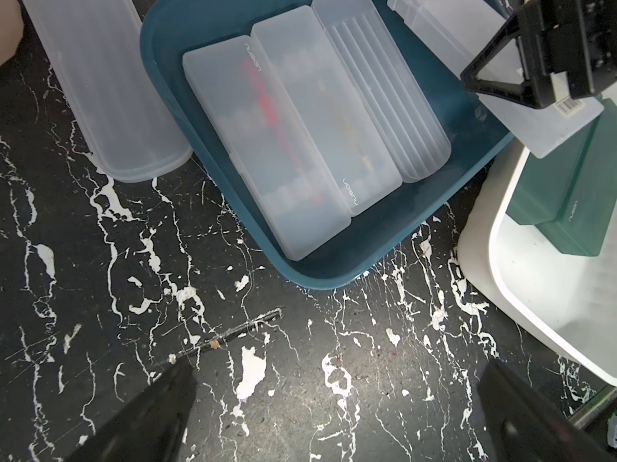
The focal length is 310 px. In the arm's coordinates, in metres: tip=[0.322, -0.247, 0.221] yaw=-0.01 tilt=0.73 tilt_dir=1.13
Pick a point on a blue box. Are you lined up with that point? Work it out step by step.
Blue box: pixel (391, 239)
Spot straight below the gripper: (264, 301)
Gap right in the picture ≈ 0.091 m
Gap up in the picture ≈ 0.050 m
Picture right, in the arm's axes = (cos(yaw), sin(yaw)) = (cos(-0.01), sin(-0.01)) = (1.000, -0.010)
Picture up, in the arm's axes = (-sin(yaw), cos(yaw)) = (0.010, 1.000)
Move = gap right × picture right + gap up × picture up = 0.091 × (1.000, -0.010) + 0.050 × (0.010, 1.000) = (0.091, 0.049) m
Goal = tip + move = (0.322, -0.247) + (0.091, 0.049) = (0.413, -0.198) m
Distance to move = √(0.091² + 0.049²) = 0.103 m
Lined up (within 0.02 m)? 0.103 ≥ 0.02, so no
